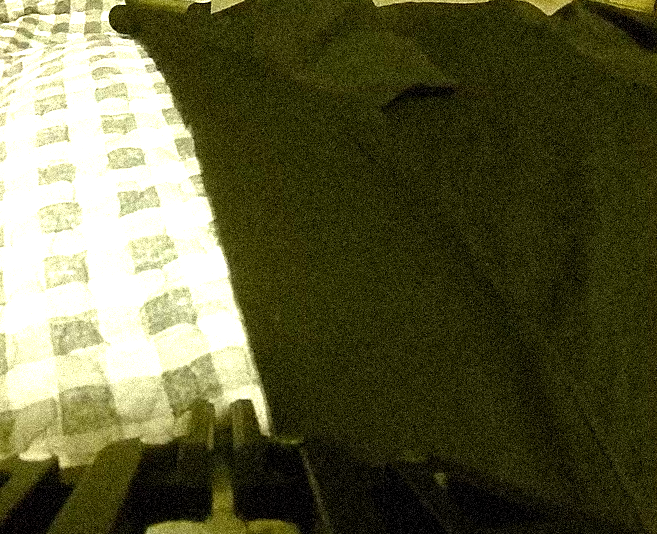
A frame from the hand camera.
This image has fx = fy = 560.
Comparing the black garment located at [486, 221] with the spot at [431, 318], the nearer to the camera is the spot at [431, 318].
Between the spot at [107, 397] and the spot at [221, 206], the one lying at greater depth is the spot at [221, 206].
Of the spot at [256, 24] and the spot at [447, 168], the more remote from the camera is the spot at [256, 24].
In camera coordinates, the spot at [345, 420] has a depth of 0.168 metres.
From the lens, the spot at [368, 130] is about 0.268 metres away.
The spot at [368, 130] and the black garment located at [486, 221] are 0.073 metres apart.
